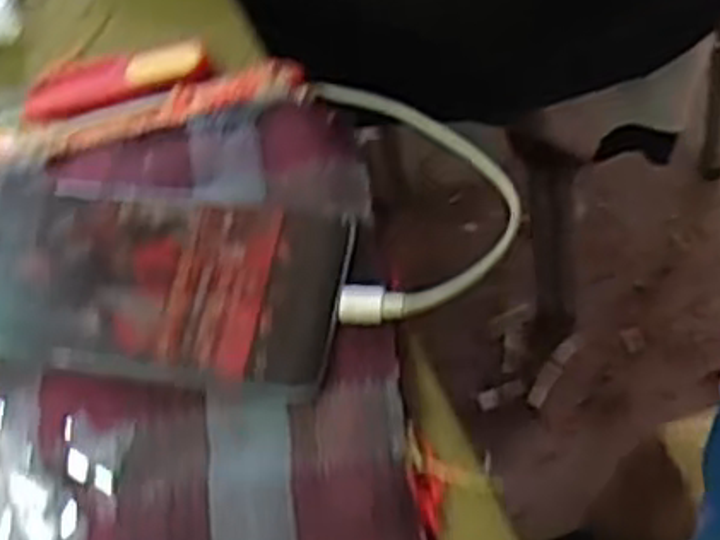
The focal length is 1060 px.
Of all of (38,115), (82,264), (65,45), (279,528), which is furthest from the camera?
(65,45)

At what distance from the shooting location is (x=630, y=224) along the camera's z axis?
1.25 m

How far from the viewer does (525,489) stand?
3.743 ft

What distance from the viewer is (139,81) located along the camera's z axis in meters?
0.46

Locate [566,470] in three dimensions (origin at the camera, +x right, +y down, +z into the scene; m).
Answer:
(0.223, 0.216, 1.137)

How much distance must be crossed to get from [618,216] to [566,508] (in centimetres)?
34.6

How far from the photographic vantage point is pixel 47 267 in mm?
409

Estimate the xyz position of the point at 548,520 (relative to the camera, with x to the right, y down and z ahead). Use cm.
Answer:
(20.2, 26.9, 113.3)

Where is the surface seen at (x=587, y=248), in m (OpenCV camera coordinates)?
(0.267, -0.025, 1.246)

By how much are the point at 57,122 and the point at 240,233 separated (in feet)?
0.38

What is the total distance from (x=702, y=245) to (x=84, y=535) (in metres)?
0.95

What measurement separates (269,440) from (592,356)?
2.805 ft

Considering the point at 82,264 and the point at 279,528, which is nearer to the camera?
the point at 279,528

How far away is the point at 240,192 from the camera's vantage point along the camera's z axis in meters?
0.41

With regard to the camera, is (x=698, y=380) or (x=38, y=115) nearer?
(x=38, y=115)

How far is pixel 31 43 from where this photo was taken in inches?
20.45

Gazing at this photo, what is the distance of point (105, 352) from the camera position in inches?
15.24

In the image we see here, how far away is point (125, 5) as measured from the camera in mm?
500

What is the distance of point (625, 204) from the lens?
1235mm

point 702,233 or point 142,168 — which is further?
point 702,233

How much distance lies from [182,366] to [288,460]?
0.05m

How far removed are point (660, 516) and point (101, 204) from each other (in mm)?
301

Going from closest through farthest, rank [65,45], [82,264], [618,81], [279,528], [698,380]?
[279,528] → [82,264] → [65,45] → [618,81] → [698,380]
